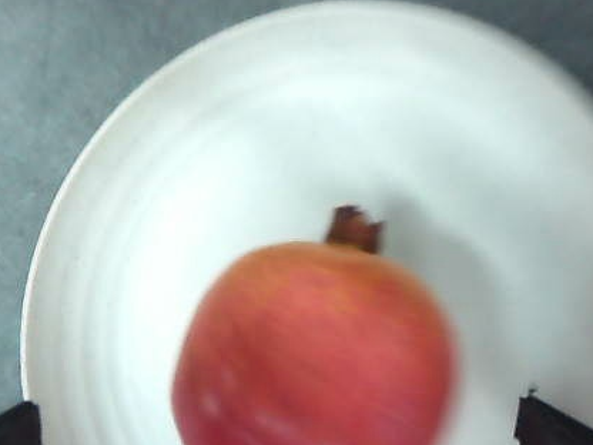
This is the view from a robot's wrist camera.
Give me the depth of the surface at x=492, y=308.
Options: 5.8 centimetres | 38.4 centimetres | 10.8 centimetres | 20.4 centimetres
20.4 centimetres
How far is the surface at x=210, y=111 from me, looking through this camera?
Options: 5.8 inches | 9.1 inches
9.1 inches
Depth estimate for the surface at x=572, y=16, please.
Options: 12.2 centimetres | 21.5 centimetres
21.5 centimetres
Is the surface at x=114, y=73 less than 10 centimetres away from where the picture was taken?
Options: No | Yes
No
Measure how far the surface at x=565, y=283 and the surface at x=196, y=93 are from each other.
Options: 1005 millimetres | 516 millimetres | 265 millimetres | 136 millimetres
136 millimetres
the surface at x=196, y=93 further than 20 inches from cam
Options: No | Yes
No
